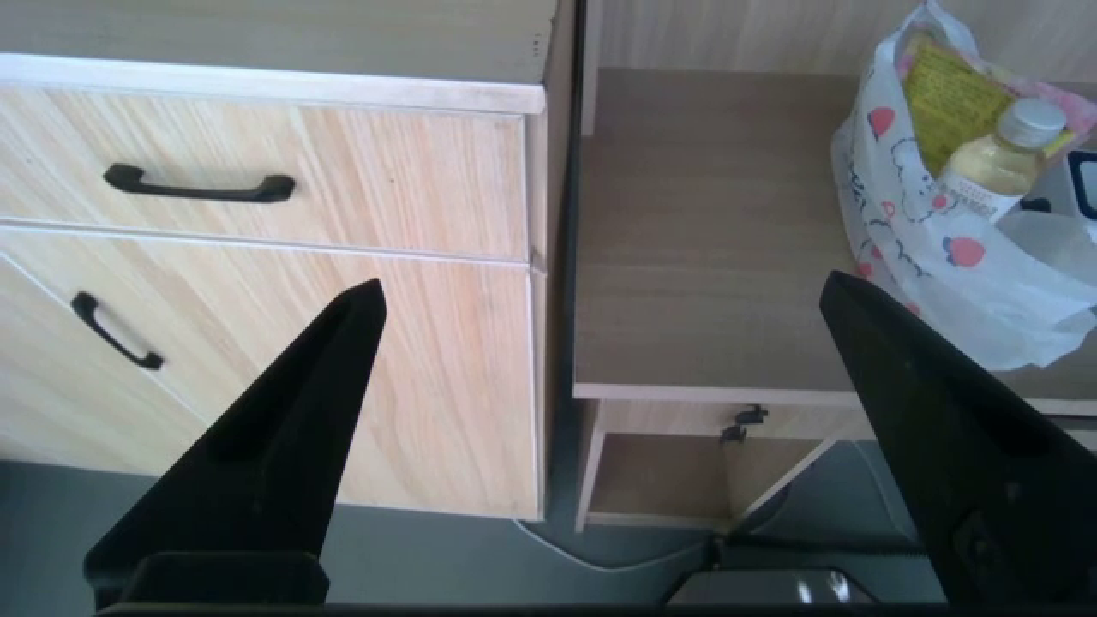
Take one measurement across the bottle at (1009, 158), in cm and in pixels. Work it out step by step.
Actual size ≈ 5.3 cm
Edge pixels: (987, 135), (1033, 184)
Apparent size = √((1033 - 987)² + (184 - 135)²) = 67 px
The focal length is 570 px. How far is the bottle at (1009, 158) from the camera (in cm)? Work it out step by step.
Depth = focal length · actual size / apparent size = 570 · 5.3 / 67 = 45.1 cm
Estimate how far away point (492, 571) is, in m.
1.06
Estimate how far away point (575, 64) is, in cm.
59.6
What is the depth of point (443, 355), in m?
0.55
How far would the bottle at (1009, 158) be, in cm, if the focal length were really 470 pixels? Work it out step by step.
Depth = focal length · actual size / apparent size = 470 · 5.3 / 67 = 37.2 cm
